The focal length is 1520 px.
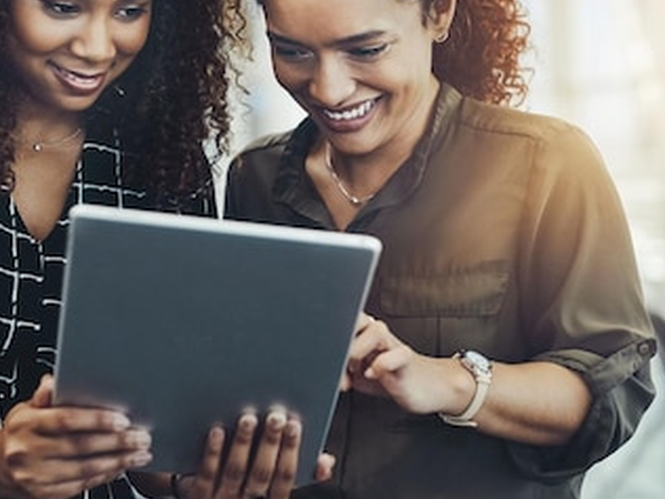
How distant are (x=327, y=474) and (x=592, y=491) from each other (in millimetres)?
5254

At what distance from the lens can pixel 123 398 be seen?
123 cm

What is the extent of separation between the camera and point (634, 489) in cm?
554

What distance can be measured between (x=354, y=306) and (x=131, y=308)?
6.6 inches

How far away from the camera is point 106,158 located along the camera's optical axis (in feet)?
4.69

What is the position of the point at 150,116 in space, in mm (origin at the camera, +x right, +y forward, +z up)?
(-172, 1447, 126)

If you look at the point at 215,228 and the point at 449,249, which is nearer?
the point at 215,228

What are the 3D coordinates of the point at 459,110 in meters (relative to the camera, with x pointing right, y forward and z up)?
(0.12, 1.45, 0.13)

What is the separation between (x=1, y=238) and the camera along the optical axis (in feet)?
4.46

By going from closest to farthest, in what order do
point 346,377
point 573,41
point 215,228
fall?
point 215,228 → point 346,377 → point 573,41

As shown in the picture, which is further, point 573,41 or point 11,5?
point 573,41

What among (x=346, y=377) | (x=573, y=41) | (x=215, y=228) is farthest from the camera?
(x=573, y=41)

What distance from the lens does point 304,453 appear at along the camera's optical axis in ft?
4.24

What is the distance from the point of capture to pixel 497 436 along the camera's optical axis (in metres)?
1.43

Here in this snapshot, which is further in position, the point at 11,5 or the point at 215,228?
the point at 11,5

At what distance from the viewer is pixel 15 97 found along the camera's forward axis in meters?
1.40

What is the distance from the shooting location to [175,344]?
3.93ft

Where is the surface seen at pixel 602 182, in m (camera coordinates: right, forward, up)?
(0.25, 1.39, 0.06)

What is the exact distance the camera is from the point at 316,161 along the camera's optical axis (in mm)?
1497

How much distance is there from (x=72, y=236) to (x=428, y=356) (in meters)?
0.43

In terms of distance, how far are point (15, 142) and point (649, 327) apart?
0.61 metres

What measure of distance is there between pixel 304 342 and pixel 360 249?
11 centimetres

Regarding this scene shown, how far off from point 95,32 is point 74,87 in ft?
0.20
